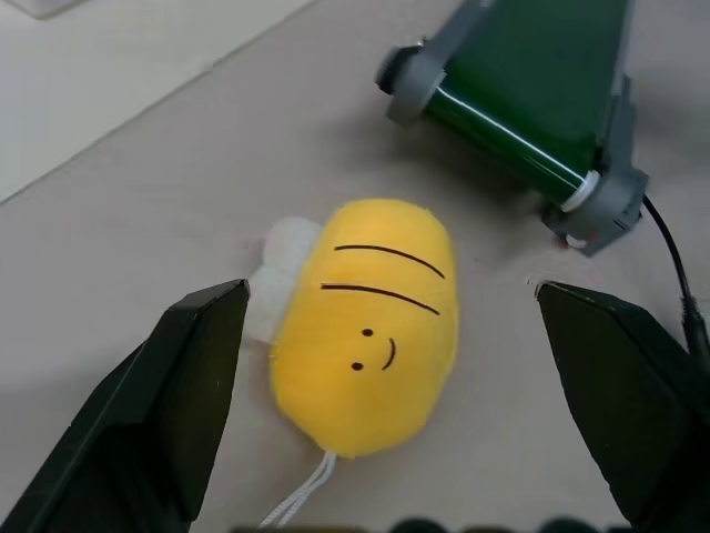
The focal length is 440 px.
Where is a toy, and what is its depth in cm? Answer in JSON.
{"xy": [365, 323], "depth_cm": 14.5}
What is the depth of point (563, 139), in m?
0.20
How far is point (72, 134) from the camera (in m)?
0.19
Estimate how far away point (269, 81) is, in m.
0.24
